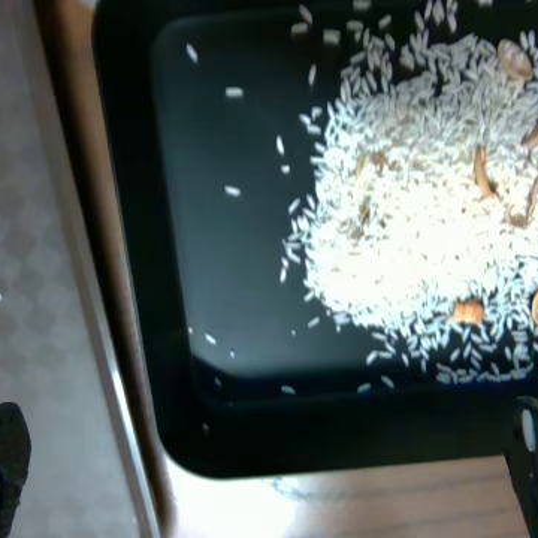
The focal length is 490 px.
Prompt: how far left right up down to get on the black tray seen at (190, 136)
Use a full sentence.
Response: To point right at the black tray, I need to shift 0.028 m left and 0.037 m up.

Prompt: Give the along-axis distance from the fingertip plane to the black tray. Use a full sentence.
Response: In the pointing direction, the distance still to close between the jaws and the black tray is 0.130 m.

